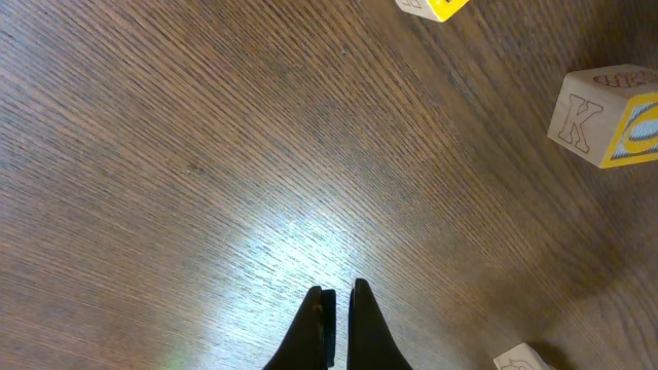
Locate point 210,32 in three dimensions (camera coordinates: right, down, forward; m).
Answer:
(-0.040, -0.052, 0.112)

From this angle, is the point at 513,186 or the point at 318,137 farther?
the point at 513,186

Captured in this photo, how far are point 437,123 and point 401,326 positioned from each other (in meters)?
0.14

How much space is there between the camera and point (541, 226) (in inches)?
7.54

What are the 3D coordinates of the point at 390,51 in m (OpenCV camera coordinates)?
(0.023, -0.051, 0.126)

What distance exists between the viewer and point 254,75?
122mm

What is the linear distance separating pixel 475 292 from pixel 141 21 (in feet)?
0.74

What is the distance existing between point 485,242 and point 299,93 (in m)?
0.14

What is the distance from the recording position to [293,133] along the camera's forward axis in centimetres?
13.6

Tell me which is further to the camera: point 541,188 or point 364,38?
point 541,188

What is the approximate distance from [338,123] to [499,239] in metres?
0.12

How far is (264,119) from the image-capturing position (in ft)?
0.43

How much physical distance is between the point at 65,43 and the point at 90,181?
0.173 ft

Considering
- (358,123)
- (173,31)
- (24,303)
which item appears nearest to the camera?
(173,31)

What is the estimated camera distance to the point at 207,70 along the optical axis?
11.9 centimetres

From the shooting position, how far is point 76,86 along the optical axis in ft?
0.38

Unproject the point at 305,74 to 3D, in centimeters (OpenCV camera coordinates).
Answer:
(-0.9, -4.2, 12.5)

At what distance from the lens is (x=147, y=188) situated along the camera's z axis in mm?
139

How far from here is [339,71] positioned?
0.414 ft

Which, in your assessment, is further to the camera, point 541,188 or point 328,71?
point 541,188

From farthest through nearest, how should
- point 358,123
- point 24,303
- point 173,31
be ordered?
point 24,303 → point 358,123 → point 173,31

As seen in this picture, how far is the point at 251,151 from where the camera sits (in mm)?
138
